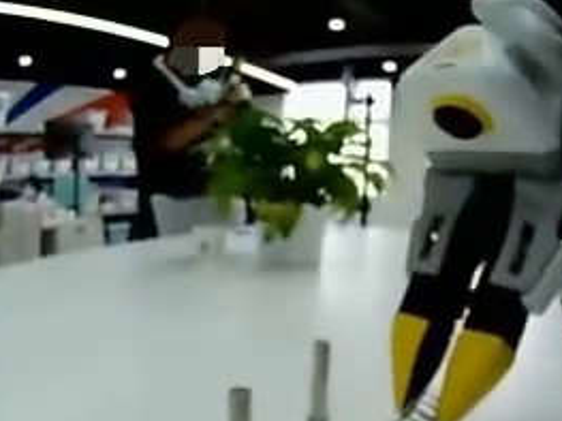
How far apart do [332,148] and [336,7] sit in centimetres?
351.7

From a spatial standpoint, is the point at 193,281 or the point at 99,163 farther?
the point at 99,163

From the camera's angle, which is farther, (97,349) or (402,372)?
(97,349)

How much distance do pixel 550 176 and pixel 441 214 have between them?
61mm

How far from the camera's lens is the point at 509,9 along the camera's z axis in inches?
6.65

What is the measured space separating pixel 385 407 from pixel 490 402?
0.089 m

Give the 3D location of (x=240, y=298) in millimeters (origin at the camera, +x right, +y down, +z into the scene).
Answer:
(-60, 127, 657)

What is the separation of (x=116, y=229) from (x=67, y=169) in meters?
0.846

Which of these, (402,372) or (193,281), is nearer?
(402,372)

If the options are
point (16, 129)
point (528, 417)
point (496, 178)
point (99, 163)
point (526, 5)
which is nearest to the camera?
point (526, 5)

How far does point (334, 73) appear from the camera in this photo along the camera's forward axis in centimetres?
532.7

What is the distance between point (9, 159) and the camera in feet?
12.613

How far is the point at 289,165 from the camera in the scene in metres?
0.865

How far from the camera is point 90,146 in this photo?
14.993 ft

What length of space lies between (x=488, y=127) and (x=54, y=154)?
4731 mm

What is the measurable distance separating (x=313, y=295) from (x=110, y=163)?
455.7 centimetres

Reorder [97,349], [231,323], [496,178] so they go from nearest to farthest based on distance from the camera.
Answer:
1. [496,178]
2. [97,349]
3. [231,323]

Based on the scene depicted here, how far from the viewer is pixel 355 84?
5256 mm

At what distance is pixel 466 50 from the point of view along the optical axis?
17.8 centimetres

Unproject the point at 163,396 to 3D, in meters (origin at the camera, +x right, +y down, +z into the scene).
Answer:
(-0.095, 0.138, 0.323)

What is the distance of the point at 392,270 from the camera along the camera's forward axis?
3.123 feet

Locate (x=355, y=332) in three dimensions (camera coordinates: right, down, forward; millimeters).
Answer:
(84, 137, 494)

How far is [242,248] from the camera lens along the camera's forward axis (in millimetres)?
1151
